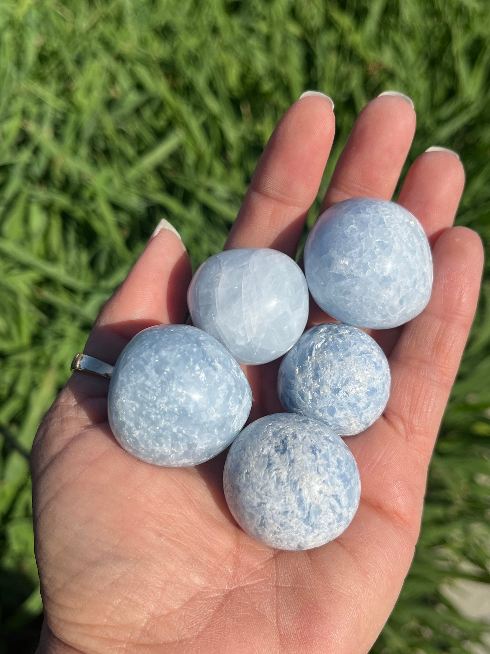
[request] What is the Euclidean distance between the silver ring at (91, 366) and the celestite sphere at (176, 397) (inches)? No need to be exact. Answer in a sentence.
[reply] The actual distance between the silver ring at (91, 366) and the celestite sphere at (176, 397) is close to 1in.
